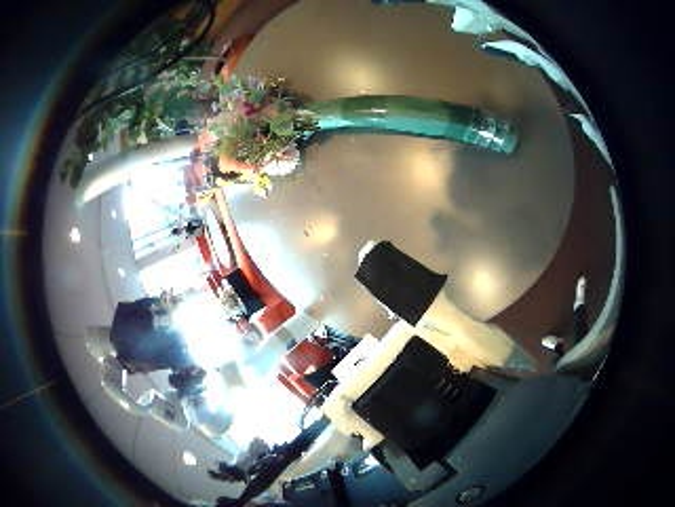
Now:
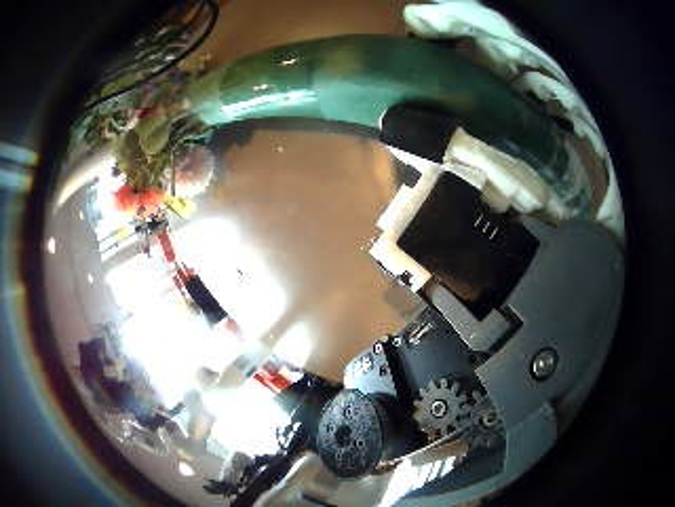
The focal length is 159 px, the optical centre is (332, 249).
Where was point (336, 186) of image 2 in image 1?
[385, 162]
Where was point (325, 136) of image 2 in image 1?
[378, 137]
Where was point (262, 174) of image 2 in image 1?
[339, 159]
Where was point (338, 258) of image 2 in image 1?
[386, 203]
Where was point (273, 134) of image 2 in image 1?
[347, 136]
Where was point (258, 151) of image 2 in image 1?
[337, 145]
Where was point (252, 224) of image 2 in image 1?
[326, 192]
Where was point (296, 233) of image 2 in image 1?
[360, 191]
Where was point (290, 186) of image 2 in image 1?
[358, 164]
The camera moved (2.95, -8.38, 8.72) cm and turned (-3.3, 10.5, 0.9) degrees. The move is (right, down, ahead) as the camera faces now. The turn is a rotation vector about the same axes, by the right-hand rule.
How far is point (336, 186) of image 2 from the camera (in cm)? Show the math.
In image 1: (385, 162)
Lens distortion: too large to triangulate
Depth by eye ≈ 10.1 cm
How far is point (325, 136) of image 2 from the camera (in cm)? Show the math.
In image 1: (378, 137)
Lens distortion: too large to triangulate
Depth by eye ≈ 8.8 cm
